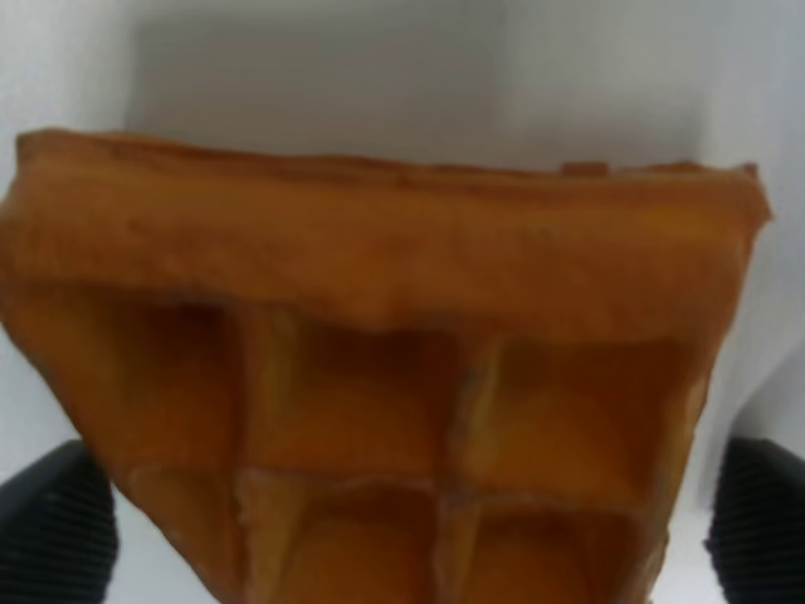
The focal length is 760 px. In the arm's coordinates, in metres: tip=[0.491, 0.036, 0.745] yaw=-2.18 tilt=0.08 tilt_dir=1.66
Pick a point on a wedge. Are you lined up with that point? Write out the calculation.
Wedge: pixel (403, 535)
Going straight down, the gripper lands at: (421, 493)
Gap right in the picture ≈ -0.002 m
Gap up in the picture ≈ 0.010 m (measured parallel to the ground, though from here the point appears below the landing spot)
Picture right, in the arm's axes = (cos(yaw), sin(yaw)) = (cos(-2.18), sin(-2.18)) = (-0.572, -0.820)
Picture up, in the arm's axes = (-sin(yaw), cos(yaw)) = (0.820, -0.572)
Move = gap right · picture right + gap up · picture up = -0.002 · (-0.572, -0.820) + 0.010 · (0.820, -0.572) = (0.009, -0.004) m
Target = tip + move = (0.491, 0.036) + (0.009, -0.004) = (0.500, 0.032) m
Distance to move = √(0.009² + (-0.004)²) = 0.010 m
Lined up (within 0.02 m)? 0.010 < 0.02, so yes
